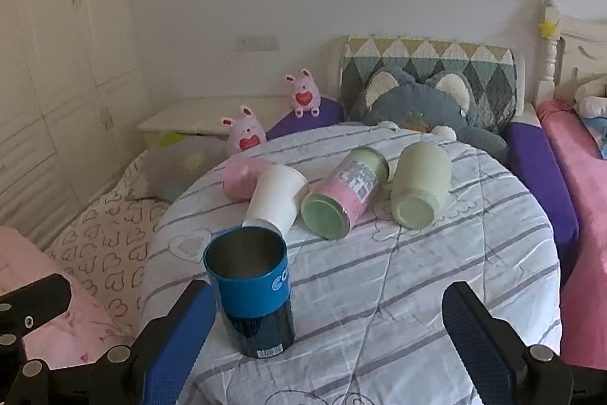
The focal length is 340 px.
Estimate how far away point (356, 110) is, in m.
1.201
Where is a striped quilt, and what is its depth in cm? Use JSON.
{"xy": [374, 398], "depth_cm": 24.4}
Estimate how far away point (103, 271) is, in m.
0.985
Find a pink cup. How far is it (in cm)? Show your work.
Location: (240, 176)
Endpoints: (227, 197), (252, 158)
Apparent span = √((252 - 227)² + (197 - 158)²) = 46 px
Real span ≈ 6.8 cm
Distance from the camera = focal length · real span / apparent span = 340 · 6.8 / 46 = 50.3 cm
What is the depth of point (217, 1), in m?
1.454
